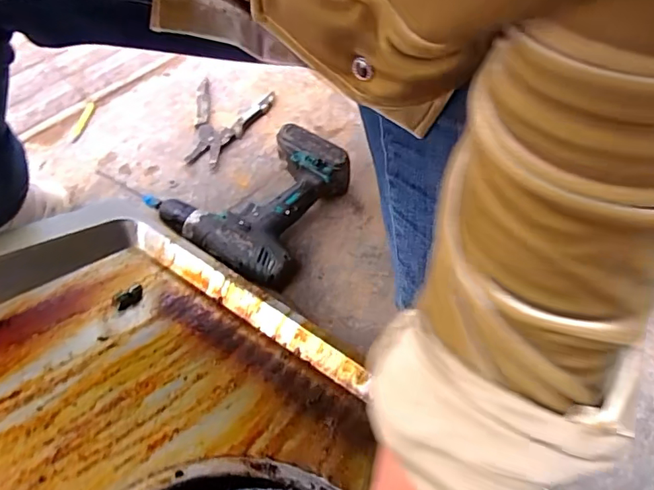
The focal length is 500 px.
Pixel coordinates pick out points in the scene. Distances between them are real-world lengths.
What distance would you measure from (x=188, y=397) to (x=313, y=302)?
21.6 centimetres

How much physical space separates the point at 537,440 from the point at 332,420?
0.917ft

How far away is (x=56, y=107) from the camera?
76.0cm

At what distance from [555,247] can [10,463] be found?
0.377 meters

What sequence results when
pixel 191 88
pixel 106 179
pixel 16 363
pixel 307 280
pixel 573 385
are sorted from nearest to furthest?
pixel 573 385 < pixel 16 363 < pixel 307 280 < pixel 106 179 < pixel 191 88

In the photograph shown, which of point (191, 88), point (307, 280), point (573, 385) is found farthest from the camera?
point (191, 88)

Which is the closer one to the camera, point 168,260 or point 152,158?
point 168,260

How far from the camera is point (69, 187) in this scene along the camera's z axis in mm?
687

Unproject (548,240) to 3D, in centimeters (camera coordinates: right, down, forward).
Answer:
(7.6, -0.2, 17.0)

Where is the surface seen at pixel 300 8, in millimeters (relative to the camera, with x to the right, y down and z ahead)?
(-11, -97, 203)

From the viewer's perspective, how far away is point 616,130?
0.143m

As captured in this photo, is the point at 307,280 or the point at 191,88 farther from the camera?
the point at 191,88

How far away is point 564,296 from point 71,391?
1.246 ft

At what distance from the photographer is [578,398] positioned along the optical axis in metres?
0.205

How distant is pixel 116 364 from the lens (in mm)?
432

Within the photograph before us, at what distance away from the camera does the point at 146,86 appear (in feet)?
2.587

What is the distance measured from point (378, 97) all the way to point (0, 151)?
430 mm

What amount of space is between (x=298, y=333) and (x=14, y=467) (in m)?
0.258

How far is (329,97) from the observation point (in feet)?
2.549

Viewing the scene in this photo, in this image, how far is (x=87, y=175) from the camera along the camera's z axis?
2.295 feet

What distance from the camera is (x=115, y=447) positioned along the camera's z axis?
1.234ft

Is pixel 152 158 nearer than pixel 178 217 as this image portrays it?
No

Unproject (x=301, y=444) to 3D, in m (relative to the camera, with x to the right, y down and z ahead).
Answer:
(-0.022, 0.172, 0.427)
